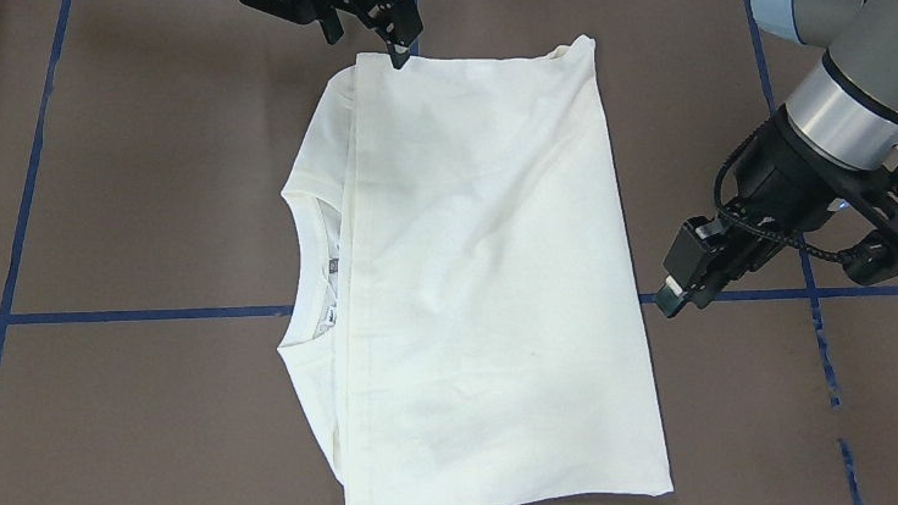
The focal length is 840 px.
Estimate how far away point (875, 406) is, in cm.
81.2
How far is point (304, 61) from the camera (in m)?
0.949
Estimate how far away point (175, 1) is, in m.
0.972
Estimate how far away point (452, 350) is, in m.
0.805
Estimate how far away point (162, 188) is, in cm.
87.6
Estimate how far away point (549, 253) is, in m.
0.854
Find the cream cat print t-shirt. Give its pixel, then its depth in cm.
(467, 329), 81.5 cm
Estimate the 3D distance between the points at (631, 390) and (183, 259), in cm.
45.8
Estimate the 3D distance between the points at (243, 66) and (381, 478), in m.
0.472
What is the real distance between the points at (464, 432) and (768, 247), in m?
0.326
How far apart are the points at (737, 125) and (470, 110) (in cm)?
30.0
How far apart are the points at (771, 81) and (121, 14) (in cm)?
74.9
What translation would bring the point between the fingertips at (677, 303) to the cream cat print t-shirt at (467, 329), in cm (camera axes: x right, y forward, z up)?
-17.0, 13.7, -4.3
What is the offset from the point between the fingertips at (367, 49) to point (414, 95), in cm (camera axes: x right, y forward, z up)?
4.7, 2.7, -4.6
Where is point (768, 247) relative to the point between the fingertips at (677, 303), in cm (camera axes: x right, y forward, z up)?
5.3, -5.6, 4.9
